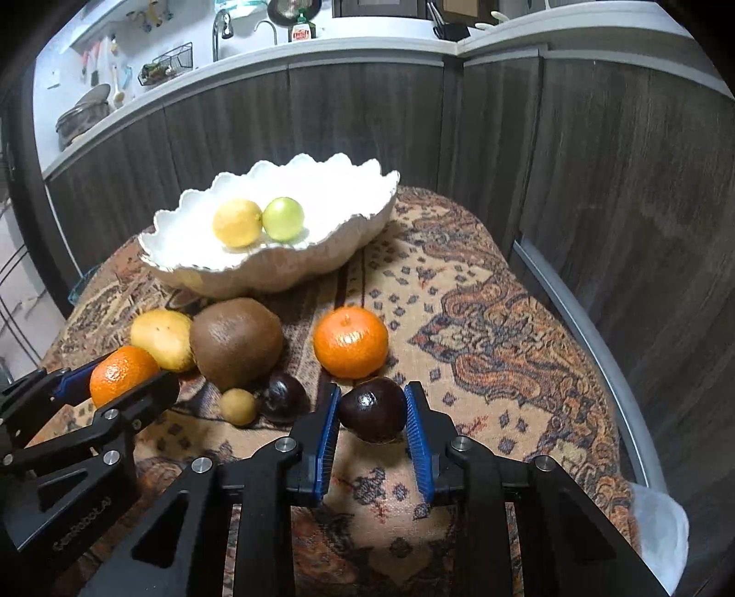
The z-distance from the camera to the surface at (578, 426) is 5.3 inches.
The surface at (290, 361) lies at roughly 7.4 inches from the camera.
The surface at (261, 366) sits 6.3 inches from the camera.
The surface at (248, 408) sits 5.7 inches from the camera.
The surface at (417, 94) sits 21.9 inches from the camera.
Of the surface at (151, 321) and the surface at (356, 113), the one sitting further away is the surface at (356, 113).
